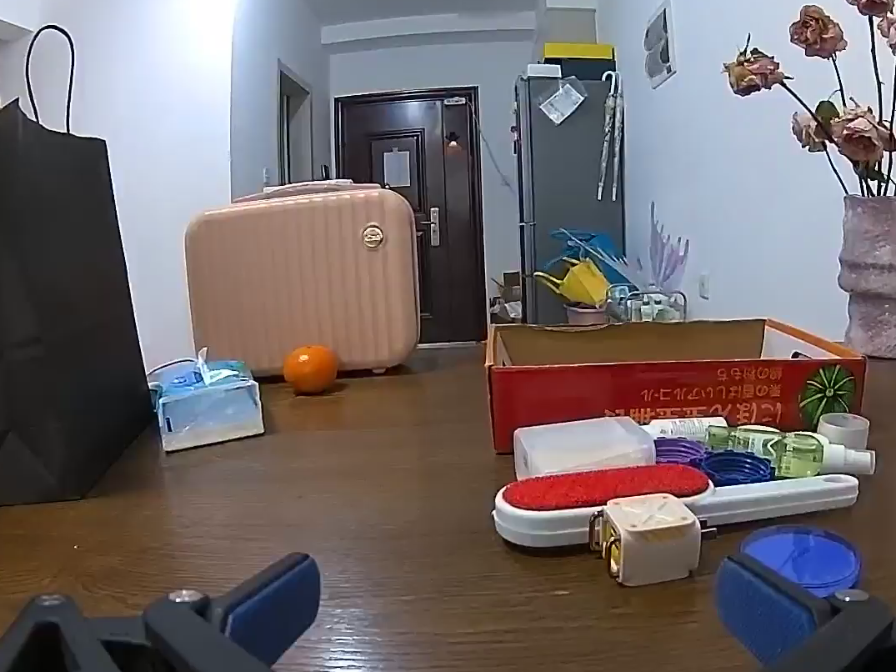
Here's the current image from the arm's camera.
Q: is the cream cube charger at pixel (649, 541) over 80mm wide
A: nope
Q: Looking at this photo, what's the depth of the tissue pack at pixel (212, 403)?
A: around 52.2cm
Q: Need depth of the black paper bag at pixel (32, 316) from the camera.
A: around 36.6cm
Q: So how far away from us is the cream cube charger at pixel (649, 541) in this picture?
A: around 29.5cm
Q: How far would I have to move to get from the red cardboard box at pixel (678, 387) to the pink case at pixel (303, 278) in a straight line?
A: around 48.6cm
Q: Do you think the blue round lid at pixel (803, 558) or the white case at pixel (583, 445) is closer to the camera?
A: the blue round lid
